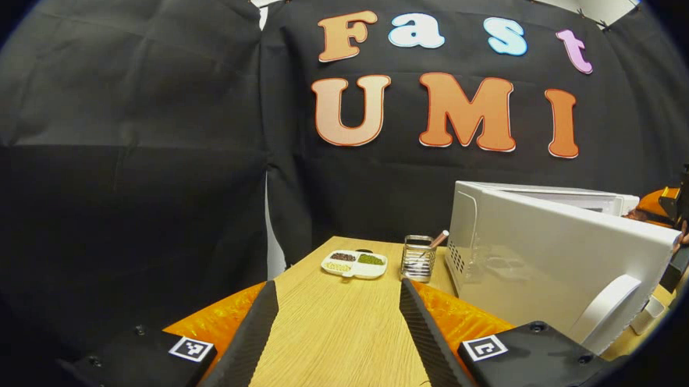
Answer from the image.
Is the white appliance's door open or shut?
The door is open.
Which one is closer to the lens, the worktop at <342, 361> or the small dish at <355, 264>, in this image?
the worktop
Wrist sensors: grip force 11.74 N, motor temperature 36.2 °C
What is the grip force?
The grip force is 11.74 N.
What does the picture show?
A gripper's two jaws reach over a wooden table holding a divided white dish, a metal container and a white appliance, with colourful letters on a black backdrop.
What's the depth of pixel <270, 33> in this frame?
about 93.6 centimeters
Find the depth of pixel <296, 175>.
about 103.8 centimeters
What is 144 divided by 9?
It's 16.
Give an estimate of the distance between the small dish at <355, 264> and the worktop at <342, 361>.
about 34.3 centimeters
